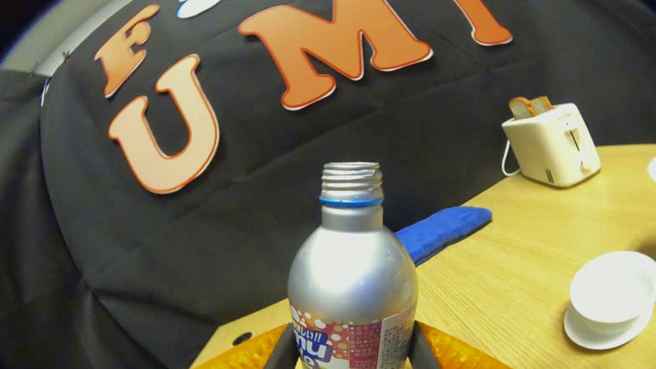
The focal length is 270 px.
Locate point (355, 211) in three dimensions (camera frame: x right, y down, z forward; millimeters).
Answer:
(10, 12, 99)

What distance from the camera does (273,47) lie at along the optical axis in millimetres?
465

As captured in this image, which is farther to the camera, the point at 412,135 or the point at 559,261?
the point at 412,135

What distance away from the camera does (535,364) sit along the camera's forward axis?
0.329 ft

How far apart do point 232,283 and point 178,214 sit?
20.4cm

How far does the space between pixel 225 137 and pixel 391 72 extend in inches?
14.19

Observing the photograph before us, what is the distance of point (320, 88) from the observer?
48.8 cm

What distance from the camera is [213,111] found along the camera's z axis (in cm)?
47.2

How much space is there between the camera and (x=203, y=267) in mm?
502

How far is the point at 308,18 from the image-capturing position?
0.464m

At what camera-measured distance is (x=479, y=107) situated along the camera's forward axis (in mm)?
491

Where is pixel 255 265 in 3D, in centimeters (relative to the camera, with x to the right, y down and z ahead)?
(-15.5, 18.7, 51.8)

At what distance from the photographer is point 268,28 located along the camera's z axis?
45.9cm

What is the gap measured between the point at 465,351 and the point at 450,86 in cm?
56.7

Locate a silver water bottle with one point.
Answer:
(351, 289)

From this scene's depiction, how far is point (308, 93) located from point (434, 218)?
365 millimetres

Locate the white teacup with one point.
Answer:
[616,291]

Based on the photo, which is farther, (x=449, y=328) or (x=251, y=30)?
(x=251, y=30)

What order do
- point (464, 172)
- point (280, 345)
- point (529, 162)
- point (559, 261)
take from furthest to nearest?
point (464, 172), point (529, 162), point (559, 261), point (280, 345)
